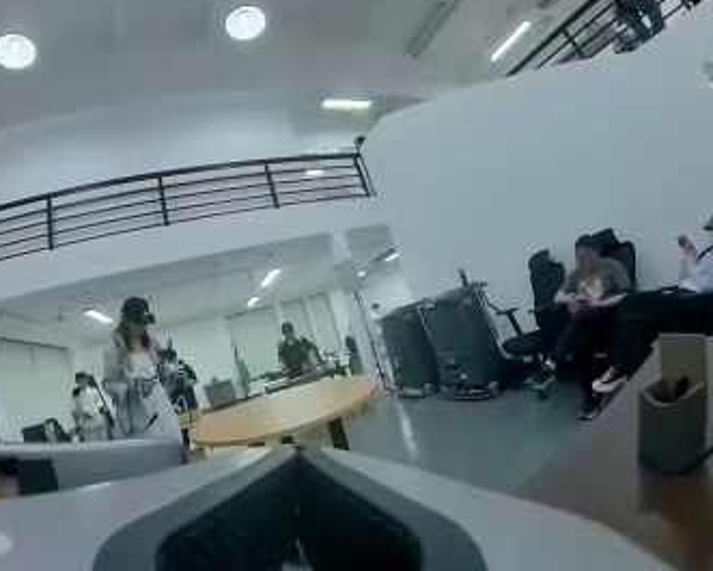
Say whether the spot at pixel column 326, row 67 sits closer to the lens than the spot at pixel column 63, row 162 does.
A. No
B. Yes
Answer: A.
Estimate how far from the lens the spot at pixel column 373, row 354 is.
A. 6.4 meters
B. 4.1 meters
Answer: B.
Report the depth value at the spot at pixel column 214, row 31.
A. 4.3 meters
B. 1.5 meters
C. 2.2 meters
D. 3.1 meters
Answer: A.
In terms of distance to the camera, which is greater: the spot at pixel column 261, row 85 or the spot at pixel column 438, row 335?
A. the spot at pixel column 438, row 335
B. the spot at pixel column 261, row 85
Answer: B.
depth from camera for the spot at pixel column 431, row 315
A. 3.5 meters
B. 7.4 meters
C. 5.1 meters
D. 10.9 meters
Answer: A.
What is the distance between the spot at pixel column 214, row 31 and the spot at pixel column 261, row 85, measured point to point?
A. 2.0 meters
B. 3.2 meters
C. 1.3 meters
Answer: C.
